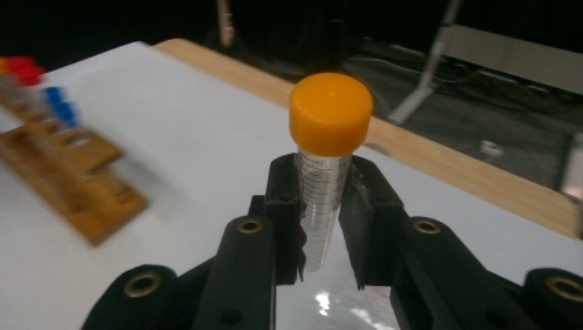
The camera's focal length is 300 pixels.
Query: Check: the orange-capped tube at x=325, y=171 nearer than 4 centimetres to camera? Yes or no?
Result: no
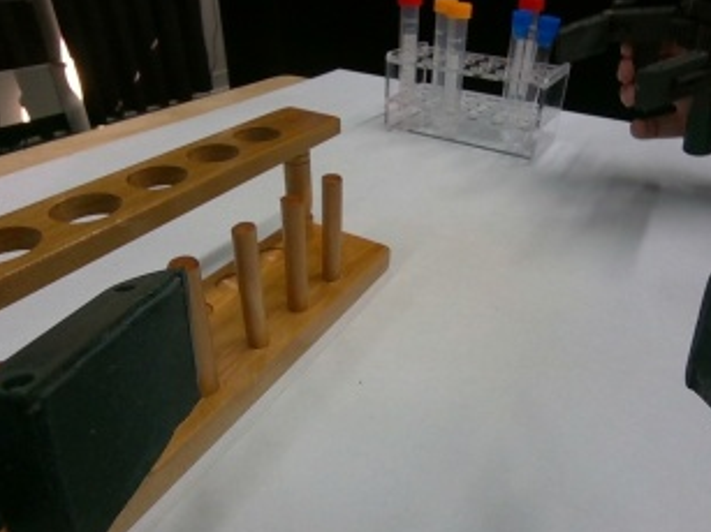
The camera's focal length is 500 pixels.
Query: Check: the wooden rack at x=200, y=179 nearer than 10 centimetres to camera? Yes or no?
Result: no
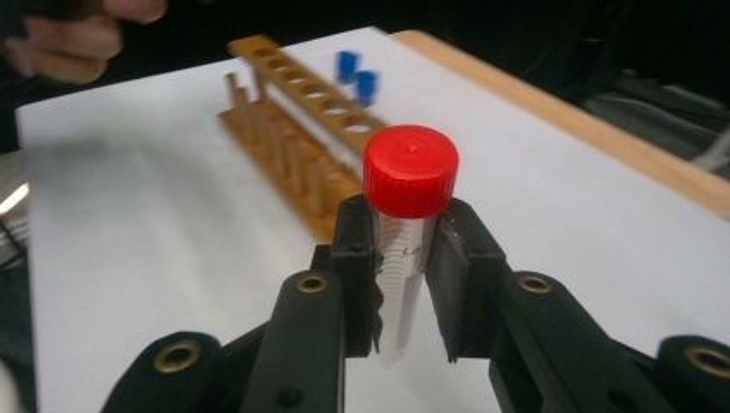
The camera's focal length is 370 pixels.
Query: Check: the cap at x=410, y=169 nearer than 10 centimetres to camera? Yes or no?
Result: yes
